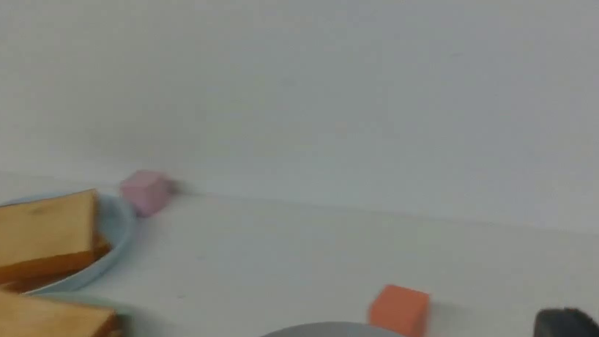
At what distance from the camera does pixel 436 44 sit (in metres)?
0.576

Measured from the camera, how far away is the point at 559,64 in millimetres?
549

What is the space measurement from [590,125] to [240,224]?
1.105 feet

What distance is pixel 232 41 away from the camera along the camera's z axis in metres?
0.641

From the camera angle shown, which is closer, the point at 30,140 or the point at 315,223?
the point at 315,223

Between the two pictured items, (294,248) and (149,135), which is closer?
(294,248)

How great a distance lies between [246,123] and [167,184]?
131 millimetres

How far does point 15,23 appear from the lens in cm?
71.8

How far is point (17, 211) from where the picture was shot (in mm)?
650

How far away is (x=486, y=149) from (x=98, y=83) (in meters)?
0.405

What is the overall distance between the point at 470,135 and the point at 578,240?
0.448 feet

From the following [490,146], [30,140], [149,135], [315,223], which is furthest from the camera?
[30,140]

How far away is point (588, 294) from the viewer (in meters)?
0.523

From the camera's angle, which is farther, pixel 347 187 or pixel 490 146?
pixel 347 187

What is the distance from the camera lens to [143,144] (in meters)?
0.732

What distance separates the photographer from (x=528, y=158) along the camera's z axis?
0.593 meters

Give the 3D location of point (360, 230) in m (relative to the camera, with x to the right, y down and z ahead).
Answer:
(0.059, 0.060, 0.638)

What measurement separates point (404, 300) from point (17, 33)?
19.91 inches

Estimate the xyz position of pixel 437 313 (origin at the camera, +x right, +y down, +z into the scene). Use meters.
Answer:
(0.109, 0.115, 0.517)

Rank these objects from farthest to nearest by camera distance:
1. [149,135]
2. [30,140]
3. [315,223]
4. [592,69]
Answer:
1. [30,140]
2. [149,135]
3. [315,223]
4. [592,69]

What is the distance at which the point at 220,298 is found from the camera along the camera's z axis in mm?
559

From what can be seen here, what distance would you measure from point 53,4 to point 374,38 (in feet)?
1.091

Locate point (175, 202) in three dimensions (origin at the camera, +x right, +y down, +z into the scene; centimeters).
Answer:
(-13.3, 3.7, 71.6)
